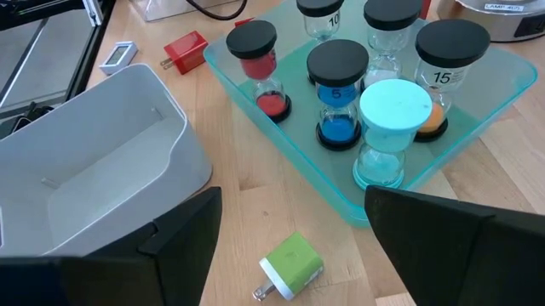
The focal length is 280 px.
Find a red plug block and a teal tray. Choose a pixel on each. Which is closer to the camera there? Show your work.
Red plug block: pixel (184, 50), depth ≈ 39.0 cm
Teal tray: pixel (502, 75), depth ≈ 22.9 cm
Compare the depths: 22.9 < 39.0
Closer: teal tray
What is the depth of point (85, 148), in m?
0.321
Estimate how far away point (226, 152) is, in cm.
30.9
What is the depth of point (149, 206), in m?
0.251
